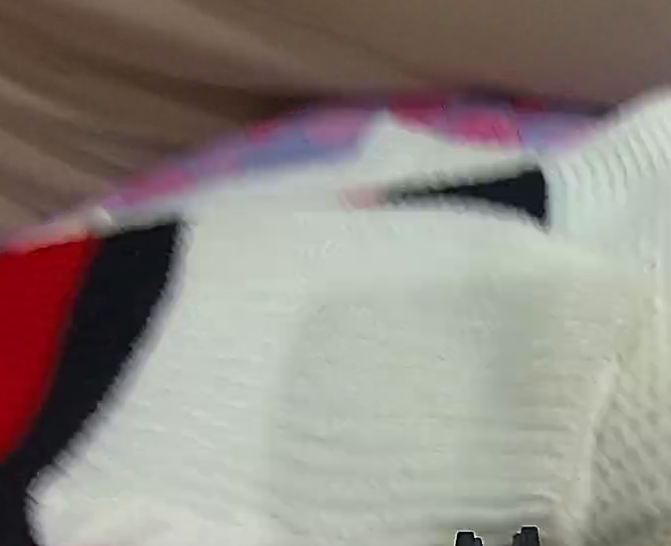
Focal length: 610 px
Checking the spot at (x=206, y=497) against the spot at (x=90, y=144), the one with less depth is the spot at (x=206, y=497).
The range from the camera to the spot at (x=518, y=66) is 24 cm.
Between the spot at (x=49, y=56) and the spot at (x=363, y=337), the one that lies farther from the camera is the spot at (x=49, y=56).
